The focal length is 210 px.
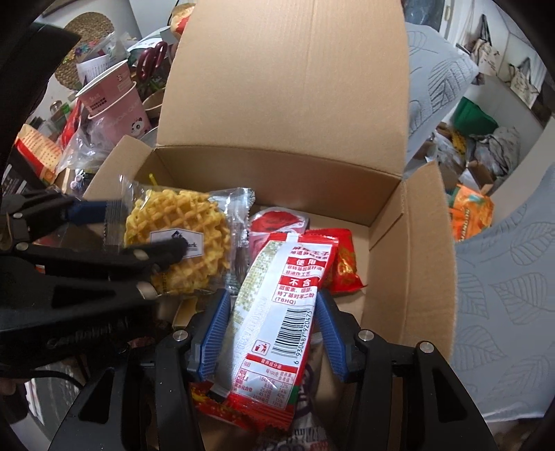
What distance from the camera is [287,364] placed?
9.0 cm

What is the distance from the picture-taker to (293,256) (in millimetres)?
124

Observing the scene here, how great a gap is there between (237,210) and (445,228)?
17.0 cm

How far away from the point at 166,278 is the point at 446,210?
18.4 cm

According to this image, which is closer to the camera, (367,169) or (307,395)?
(307,395)

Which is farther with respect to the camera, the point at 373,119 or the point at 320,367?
the point at 320,367

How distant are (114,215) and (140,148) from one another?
7.4 centimetres

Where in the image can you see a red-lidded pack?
(278, 222)

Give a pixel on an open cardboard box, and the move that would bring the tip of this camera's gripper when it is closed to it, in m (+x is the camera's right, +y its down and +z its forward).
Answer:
(409, 260), offset (0.086, -0.021, -0.014)

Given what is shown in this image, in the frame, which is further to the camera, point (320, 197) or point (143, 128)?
point (143, 128)

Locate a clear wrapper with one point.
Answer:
(173, 233)

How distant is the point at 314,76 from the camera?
131mm

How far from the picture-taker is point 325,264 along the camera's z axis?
11.9 centimetres

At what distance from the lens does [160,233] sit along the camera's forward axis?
139 millimetres

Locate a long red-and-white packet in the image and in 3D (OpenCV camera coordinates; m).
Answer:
(288, 295), at (0.008, 0.032, 0.113)

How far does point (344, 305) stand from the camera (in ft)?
0.614

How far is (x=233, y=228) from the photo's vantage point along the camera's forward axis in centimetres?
19.1

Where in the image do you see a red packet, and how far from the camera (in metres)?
[347,264], 0.174 metres

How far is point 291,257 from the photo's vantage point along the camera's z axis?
0.124 m

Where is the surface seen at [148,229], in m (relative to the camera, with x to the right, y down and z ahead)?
(-0.089, -0.005, 0.135)

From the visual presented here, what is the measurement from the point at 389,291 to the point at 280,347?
9.2cm

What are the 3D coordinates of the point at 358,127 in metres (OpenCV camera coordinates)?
(0.065, -0.083, 0.138)
